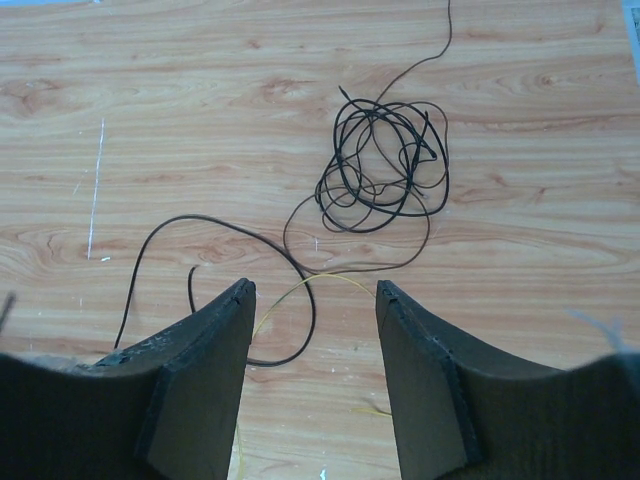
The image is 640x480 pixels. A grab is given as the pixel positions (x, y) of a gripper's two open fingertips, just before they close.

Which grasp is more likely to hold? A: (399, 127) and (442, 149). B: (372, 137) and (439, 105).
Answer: B

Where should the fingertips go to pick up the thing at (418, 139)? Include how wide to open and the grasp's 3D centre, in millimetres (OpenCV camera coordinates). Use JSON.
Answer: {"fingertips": [[408, 173], [421, 105]], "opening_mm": 78, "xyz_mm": [97, -98, 383]}

